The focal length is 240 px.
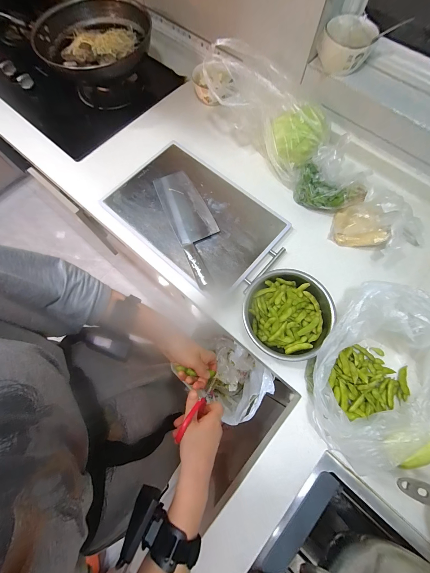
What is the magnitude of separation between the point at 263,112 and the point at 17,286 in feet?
2.056

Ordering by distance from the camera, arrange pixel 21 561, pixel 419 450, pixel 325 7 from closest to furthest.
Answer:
pixel 21 561 → pixel 419 450 → pixel 325 7

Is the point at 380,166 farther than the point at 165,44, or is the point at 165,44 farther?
the point at 165,44

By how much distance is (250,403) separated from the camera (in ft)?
1.892

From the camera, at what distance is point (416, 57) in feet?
1.762

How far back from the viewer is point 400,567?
353 millimetres

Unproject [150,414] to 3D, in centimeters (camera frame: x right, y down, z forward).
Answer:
(-10.6, 20.8, 38.9)

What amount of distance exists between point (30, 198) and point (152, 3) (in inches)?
56.77

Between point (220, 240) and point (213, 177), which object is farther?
point (213, 177)

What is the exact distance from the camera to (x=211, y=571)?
16.14 inches

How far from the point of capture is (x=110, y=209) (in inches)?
23.92

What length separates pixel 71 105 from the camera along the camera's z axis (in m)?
0.784

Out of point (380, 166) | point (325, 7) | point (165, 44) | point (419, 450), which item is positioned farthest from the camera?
point (165, 44)

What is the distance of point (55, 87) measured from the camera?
31.79 inches

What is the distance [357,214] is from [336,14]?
0.447m

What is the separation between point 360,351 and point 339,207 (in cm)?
34.5

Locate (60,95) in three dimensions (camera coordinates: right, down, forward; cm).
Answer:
(-51.6, -63.9, 79.8)

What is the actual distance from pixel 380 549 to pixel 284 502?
0.148 metres

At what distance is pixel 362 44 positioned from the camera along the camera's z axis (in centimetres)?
51.1

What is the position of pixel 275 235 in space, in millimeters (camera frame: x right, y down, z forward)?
(148, -124, 582)

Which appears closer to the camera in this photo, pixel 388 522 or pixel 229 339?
pixel 388 522

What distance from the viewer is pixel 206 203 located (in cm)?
61.0

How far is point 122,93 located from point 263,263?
0.725m
